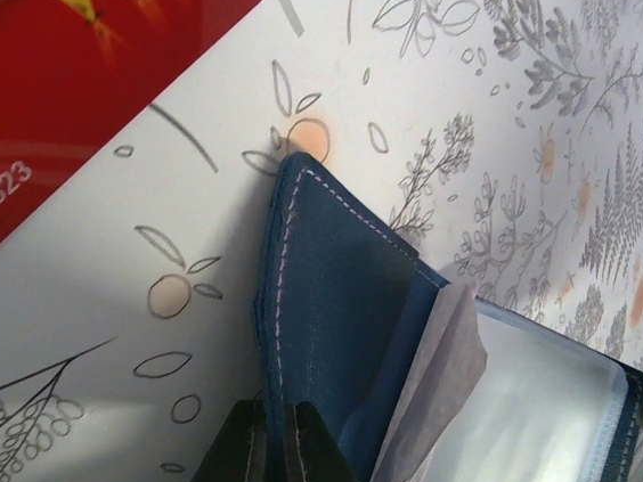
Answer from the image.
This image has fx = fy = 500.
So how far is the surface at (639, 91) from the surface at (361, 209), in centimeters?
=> 25.1 cm
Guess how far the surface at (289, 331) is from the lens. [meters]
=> 0.099 m
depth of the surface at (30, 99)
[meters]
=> 0.061 m
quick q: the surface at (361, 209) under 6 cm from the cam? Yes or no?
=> No
